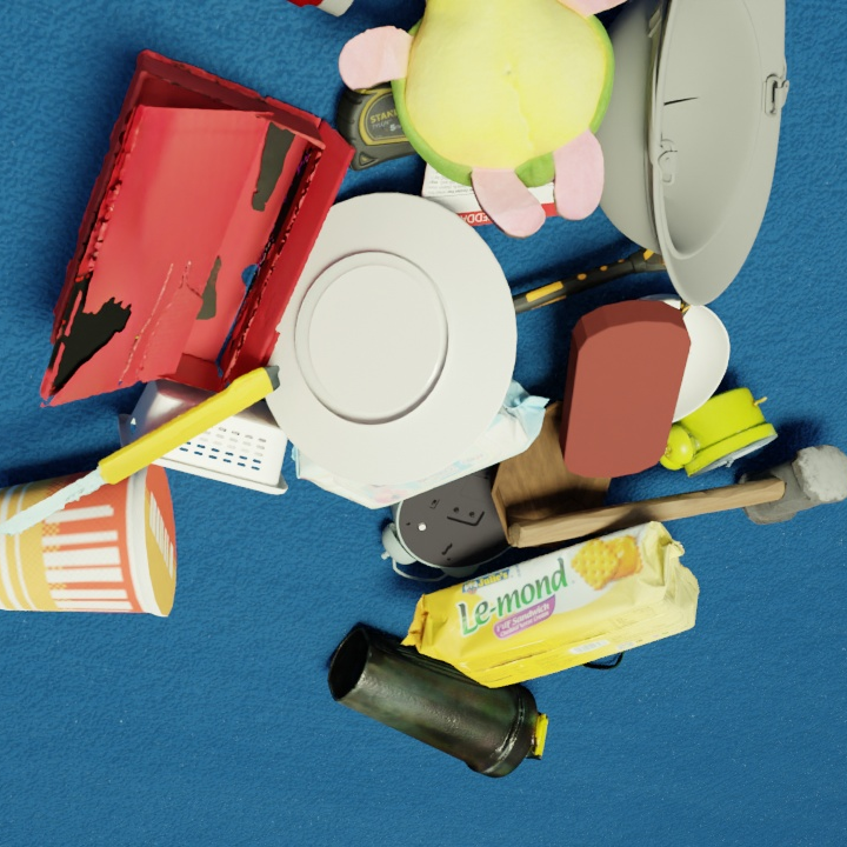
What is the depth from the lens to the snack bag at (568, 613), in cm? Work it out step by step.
Edge pixels: (403, 643), (683, 549)
Actual size parallel to the image plane ≈ 25.7 cm
Size in the image = sqrt((683 - 403)^2 + (643 - 549)^2) = 295 px
Focal length ≈ 1080 px
Depth = focal length * actual size / size in the image = 1080 * 25.7 / 295 = 94.1 cm
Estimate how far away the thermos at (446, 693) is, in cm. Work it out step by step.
Edge pixels: (328, 663), (538, 745)
Actual size parallel to the image plane ≈ 21.6 cm
Size in the image = sqrt((538 - 328)^2 + (745 - 663)^2) = 225 px
Depth = focal length * actual size / size in the image = 1080 * 21.6 / 225 = 103.7 cm
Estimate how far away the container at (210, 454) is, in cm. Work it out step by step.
Edge pixels: (120, 415), (285, 456)
Actual size parallel to the image plane ≈ 13.1 cm
Size in the image = sqrt((285 - 120)^2 + (456 - 415)^2) = 170 px
Depth = focal length * actual size / size in the image = 1080 * 13.1 / 170 = 83.2 cm
